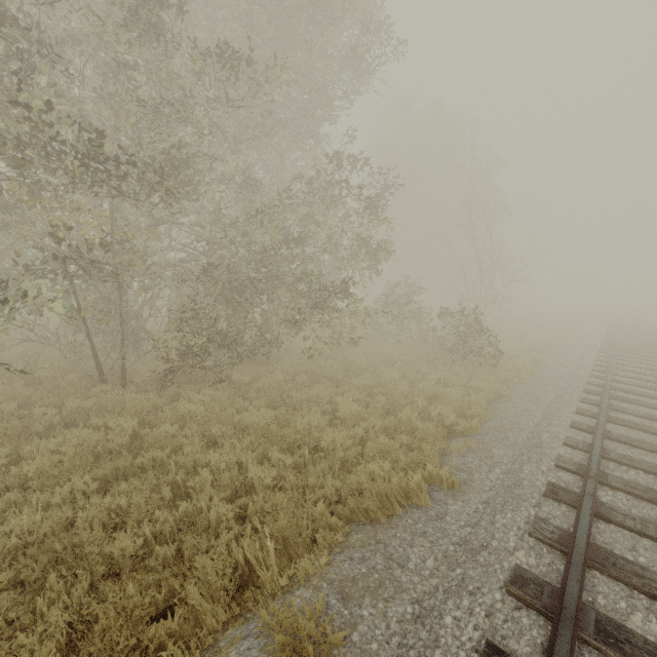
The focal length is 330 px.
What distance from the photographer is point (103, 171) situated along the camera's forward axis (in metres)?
6.00

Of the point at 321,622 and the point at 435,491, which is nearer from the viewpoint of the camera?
the point at 321,622

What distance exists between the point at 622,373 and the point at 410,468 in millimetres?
10265

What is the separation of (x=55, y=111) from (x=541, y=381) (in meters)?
13.3

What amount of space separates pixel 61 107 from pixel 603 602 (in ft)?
38.1

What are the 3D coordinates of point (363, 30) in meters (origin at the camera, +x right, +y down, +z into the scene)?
(1.09, -9.16, 10.09)

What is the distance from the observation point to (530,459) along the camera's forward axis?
5695 millimetres

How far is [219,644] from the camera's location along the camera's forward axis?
10.0ft

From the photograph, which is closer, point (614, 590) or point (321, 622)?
point (321, 622)

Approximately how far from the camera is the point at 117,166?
5.61 meters

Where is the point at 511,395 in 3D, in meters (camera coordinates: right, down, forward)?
(5.13, 1.88, 9.20)

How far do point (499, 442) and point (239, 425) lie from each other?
17.3 ft

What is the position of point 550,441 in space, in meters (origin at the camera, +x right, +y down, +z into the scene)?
(4.24, 2.16, 6.27)

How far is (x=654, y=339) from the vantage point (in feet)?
56.0

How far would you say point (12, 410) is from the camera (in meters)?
6.73

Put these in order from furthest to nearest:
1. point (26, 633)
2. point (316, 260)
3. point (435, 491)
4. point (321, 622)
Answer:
point (316, 260) > point (435, 491) > point (26, 633) > point (321, 622)

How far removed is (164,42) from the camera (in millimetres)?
6289

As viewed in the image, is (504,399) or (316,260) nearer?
(504,399)

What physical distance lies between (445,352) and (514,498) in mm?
9573

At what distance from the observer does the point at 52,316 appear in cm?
1636

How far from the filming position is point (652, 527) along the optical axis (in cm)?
414

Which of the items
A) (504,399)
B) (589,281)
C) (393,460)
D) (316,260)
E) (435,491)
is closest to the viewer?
(435,491)
